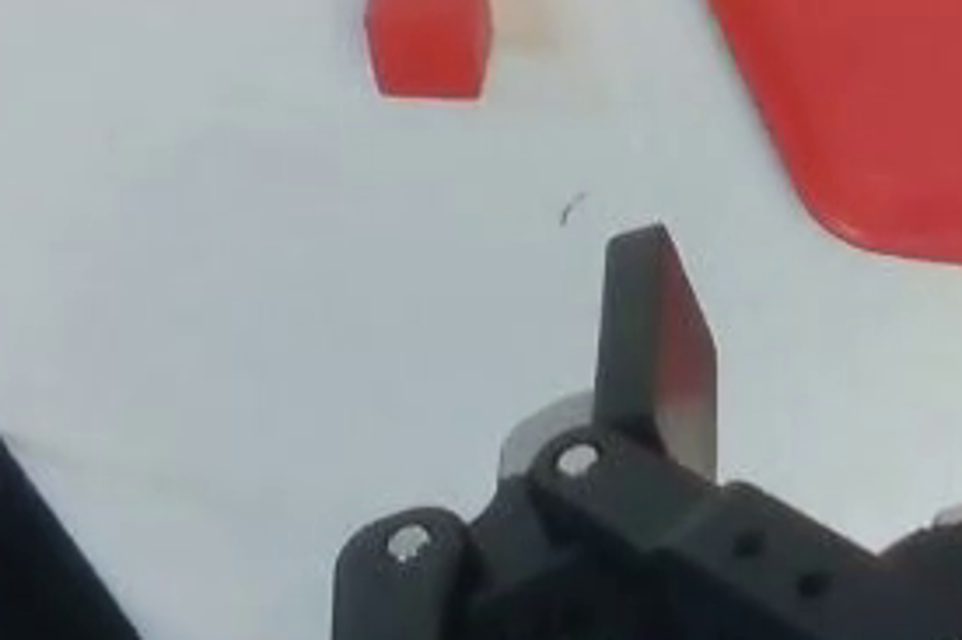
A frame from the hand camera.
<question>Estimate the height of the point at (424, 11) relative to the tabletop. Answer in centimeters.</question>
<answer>It's 2.2 cm up.</answer>
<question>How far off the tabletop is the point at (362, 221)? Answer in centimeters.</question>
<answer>Its height is 0.0 cm.</answer>
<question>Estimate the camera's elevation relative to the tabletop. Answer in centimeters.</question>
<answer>The camera is at 47.5 cm.</answer>
